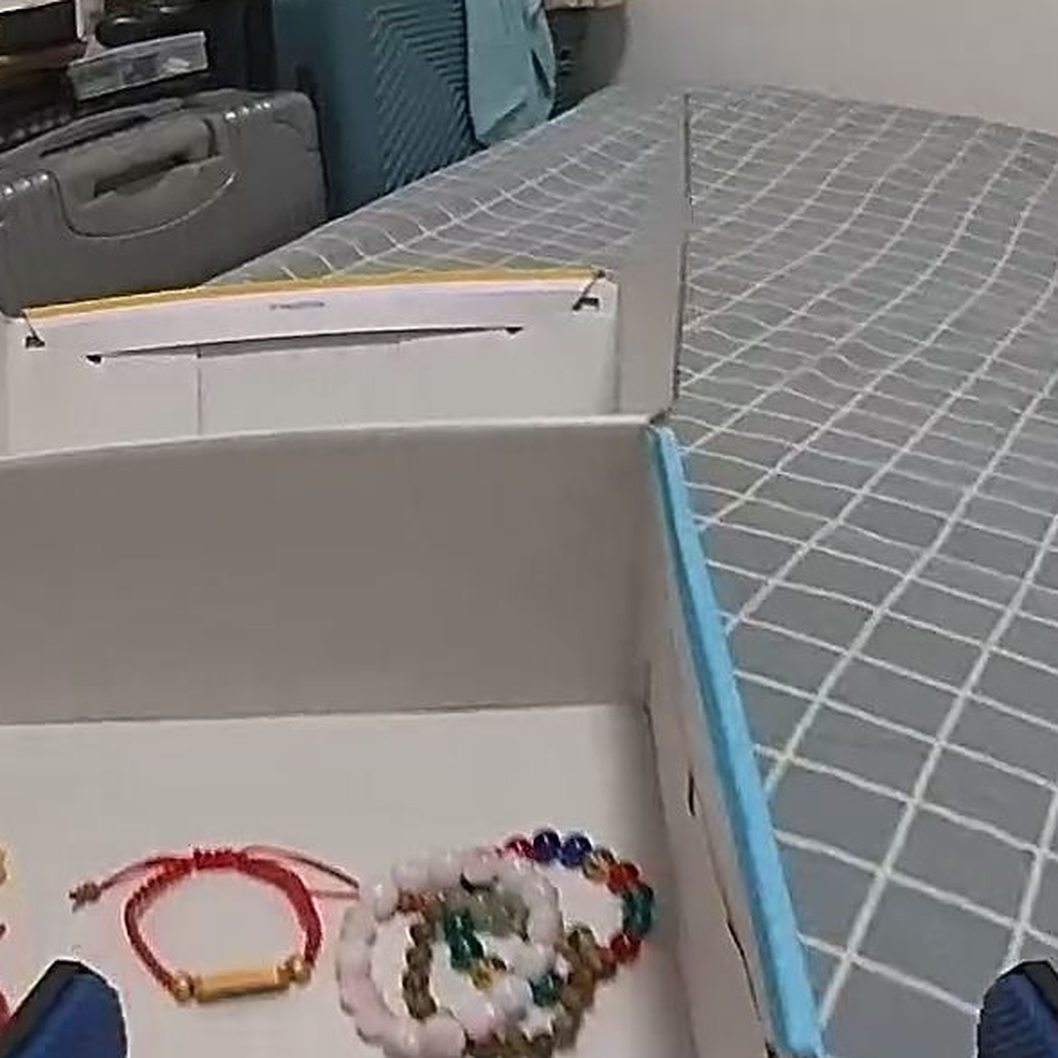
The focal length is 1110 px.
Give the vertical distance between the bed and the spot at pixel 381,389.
~4.4 cm

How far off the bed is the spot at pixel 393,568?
~7.0 cm

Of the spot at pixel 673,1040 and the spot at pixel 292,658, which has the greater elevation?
the spot at pixel 292,658

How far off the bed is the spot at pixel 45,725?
~0.0 cm

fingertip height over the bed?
~16.6 cm

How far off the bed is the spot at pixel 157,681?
~2.4 cm

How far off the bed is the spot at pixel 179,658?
~3.4 cm

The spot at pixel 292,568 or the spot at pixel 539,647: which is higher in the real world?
the spot at pixel 292,568

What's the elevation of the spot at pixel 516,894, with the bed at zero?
~1.5 cm

